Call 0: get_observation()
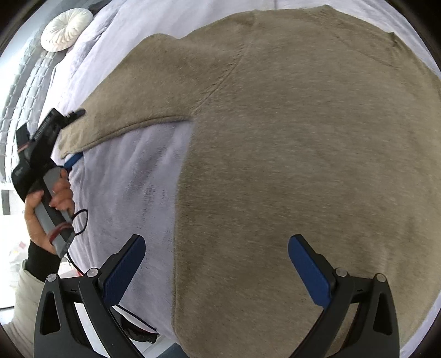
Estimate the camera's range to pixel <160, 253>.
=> approx. 16.6 centimetres
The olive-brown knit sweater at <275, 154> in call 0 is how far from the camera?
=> approx. 12.4 centimetres
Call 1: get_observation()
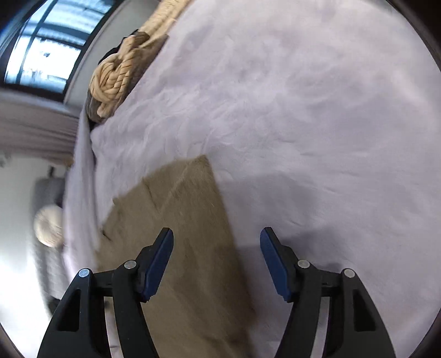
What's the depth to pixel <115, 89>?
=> approx. 32.1 centimetres
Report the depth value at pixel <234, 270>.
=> approx. 12.3 centimetres
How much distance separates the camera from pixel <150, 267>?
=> approx. 7.1 centimetres
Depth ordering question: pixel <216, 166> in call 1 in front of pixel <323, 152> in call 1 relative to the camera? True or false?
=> false
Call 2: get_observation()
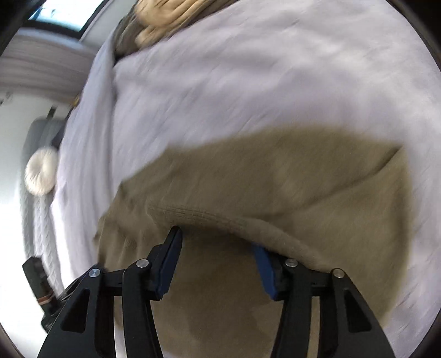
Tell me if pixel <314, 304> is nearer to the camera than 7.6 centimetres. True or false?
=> false
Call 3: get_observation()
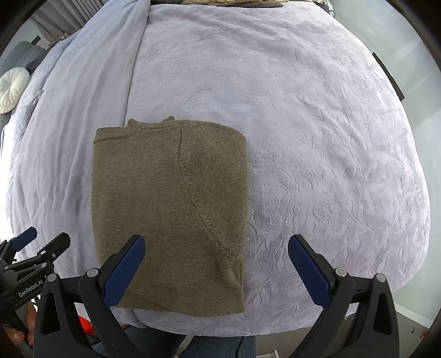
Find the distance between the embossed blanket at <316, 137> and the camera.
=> approx. 22.4 centimetres
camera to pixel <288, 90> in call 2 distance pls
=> approx. 12.7 centimetres
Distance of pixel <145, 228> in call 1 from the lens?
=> approx. 20.6 centimetres
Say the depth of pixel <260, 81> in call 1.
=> approx. 12.3 centimetres
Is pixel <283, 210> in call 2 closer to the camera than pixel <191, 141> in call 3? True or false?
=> true
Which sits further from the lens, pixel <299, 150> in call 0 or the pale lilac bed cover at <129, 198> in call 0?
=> the pale lilac bed cover at <129, 198> in call 0
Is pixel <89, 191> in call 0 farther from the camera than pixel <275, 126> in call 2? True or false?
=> true
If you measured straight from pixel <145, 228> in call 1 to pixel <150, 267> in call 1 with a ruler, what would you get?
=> approx. 14.9 centimetres
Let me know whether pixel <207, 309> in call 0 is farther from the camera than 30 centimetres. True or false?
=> false
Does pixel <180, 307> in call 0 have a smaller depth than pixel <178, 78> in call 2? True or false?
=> true
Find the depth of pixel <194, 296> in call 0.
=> approx. 14.5 centimetres
